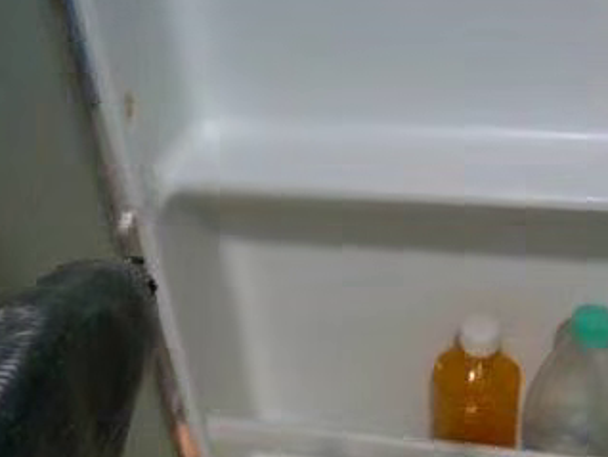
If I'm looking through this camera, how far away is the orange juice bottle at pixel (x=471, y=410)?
0.559 meters
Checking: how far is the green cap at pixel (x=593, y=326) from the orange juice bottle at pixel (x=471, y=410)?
0.111 meters
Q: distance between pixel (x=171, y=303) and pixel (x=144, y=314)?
0.448 meters
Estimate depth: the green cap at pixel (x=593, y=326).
0.507 meters
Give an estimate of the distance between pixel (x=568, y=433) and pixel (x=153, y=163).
0.346 meters
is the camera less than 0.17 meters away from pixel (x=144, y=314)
Yes
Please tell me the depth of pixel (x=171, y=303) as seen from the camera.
0.541 meters
